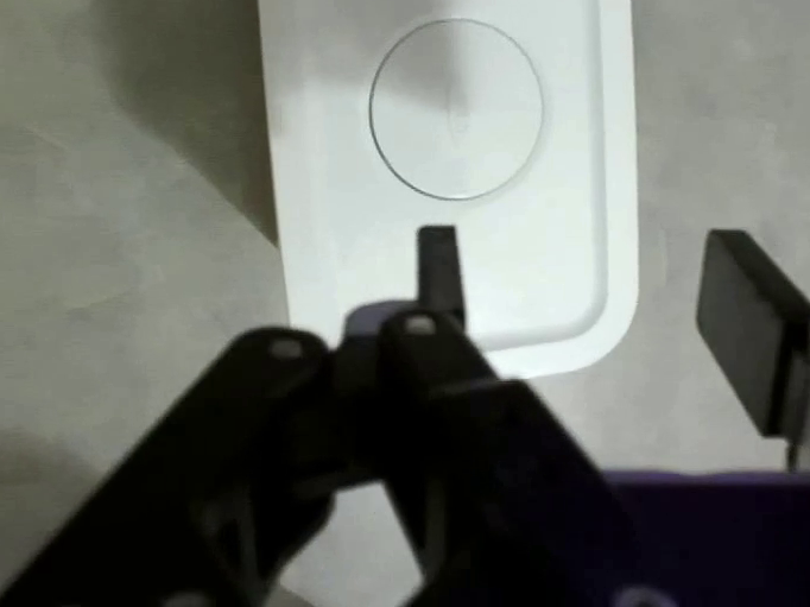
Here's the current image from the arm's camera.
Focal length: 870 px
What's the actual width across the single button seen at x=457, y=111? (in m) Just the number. 0.049
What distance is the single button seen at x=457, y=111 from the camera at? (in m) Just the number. 0.241
